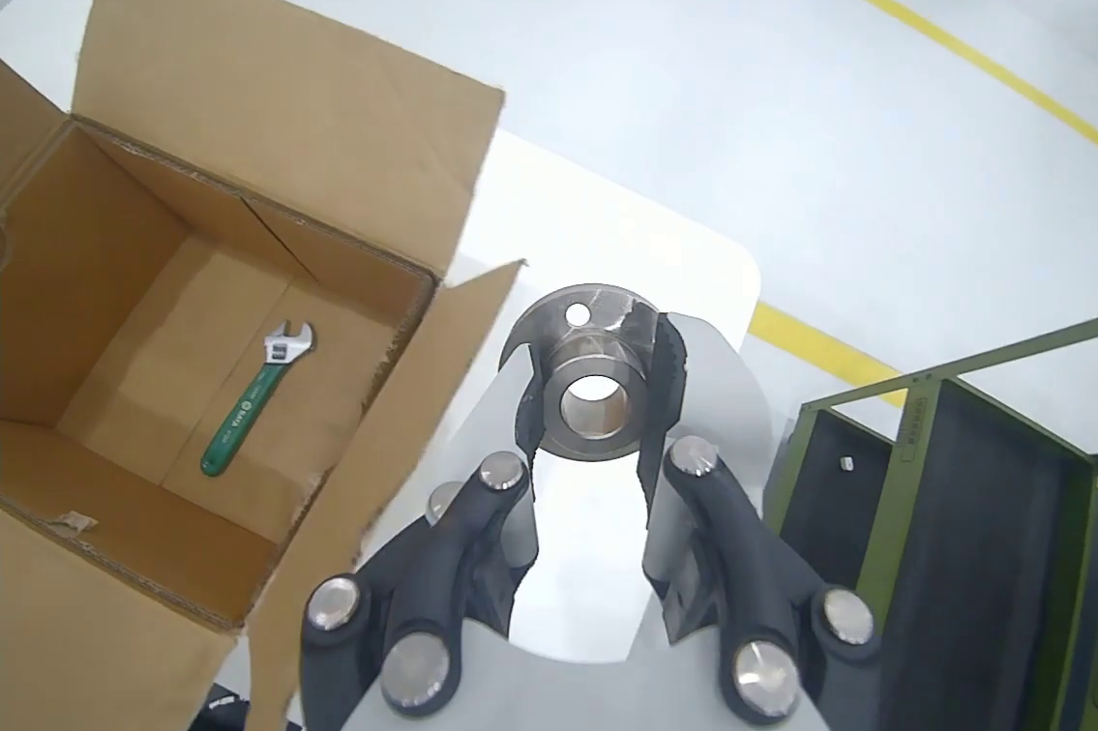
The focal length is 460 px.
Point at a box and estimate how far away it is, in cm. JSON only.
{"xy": [291, 105], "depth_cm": 28.8}
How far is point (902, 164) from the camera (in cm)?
155.3
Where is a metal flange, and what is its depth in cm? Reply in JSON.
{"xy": [573, 319], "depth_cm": 12.8}
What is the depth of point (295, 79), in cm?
28.4
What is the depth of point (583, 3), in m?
1.503
